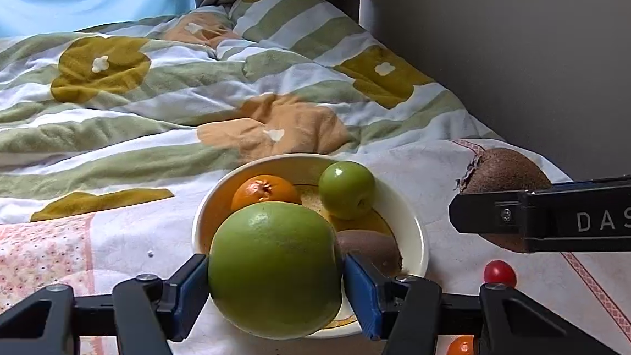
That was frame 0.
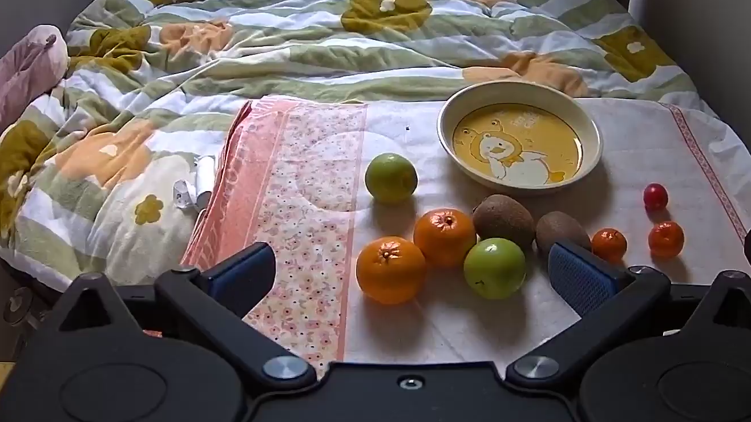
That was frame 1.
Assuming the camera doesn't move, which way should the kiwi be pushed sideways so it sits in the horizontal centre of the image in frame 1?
Left
